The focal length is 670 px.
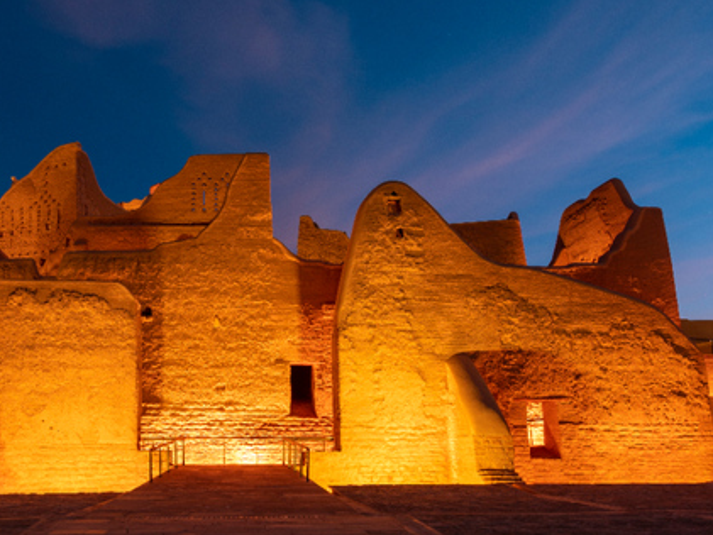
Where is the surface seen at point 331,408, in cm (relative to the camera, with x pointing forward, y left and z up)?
(1527, 61, -326)

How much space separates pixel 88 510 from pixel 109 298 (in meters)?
8.08

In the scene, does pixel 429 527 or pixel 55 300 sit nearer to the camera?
pixel 429 527

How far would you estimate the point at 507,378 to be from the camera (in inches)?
571

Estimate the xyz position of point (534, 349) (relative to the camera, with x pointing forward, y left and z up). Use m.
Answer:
(14.51, -3.59, -1.74)

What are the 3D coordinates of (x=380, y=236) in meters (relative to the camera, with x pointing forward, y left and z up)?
(14.36, -0.43, 0.63)

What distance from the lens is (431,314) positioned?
1411cm

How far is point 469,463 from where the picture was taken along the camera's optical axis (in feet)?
39.6

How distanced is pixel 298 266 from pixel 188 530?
11.4 metres

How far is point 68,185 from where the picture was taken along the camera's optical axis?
73.0 ft

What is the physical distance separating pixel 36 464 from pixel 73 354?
228 centimetres

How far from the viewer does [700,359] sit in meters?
15.4

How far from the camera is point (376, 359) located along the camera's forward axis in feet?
44.6

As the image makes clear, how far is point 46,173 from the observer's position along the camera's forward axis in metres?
22.7

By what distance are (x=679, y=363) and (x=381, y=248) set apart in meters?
6.67

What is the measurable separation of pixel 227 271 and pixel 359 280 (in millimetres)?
3319

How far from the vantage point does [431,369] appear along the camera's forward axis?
45.0 ft

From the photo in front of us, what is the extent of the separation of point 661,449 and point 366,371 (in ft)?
20.5

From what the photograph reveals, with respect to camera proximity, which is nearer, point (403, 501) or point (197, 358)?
point (403, 501)

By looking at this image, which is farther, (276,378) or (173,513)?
(276,378)

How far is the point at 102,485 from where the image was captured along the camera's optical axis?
476 inches

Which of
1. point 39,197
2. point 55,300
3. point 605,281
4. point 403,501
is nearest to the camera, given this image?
point 403,501

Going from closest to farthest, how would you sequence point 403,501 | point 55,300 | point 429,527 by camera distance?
point 429,527
point 403,501
point 55,300
